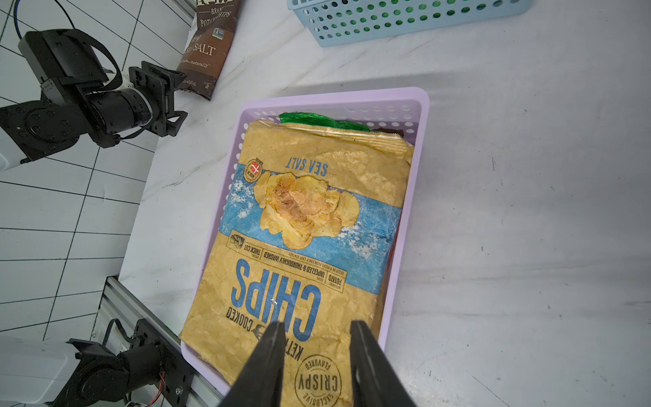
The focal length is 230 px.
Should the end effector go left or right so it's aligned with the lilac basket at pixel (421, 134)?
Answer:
right
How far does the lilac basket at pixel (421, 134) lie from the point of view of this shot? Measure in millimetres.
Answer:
208
